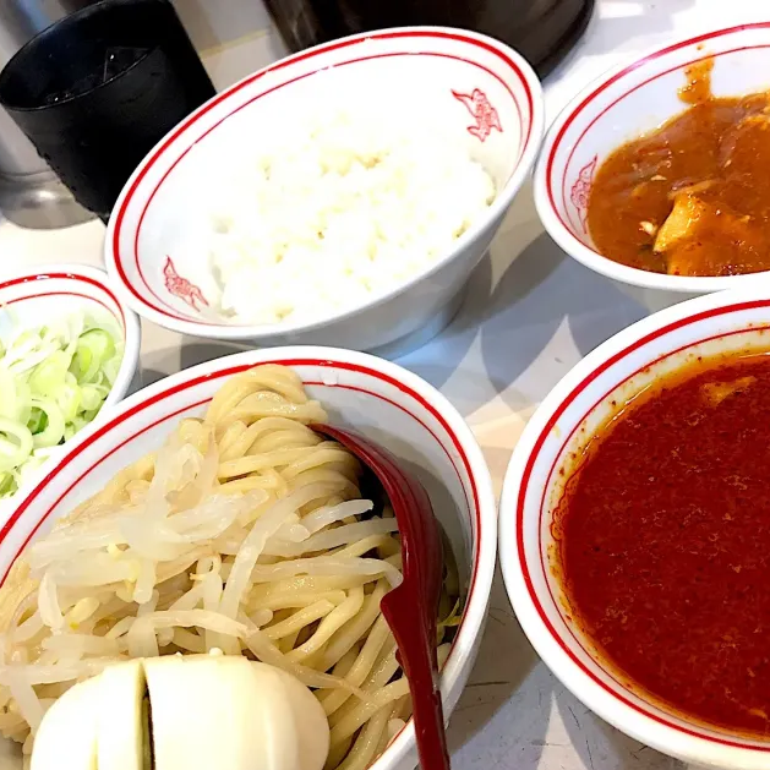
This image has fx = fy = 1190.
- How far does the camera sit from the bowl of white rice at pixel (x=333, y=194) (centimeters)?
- 41.3cm
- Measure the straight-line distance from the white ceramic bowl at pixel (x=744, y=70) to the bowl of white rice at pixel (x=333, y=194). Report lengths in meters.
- 0.144m
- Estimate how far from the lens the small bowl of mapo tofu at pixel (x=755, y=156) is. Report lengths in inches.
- 14.7in
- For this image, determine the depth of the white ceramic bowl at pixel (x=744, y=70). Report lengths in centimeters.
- 39.1cm
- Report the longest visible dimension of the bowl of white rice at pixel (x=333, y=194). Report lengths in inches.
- 6.2in
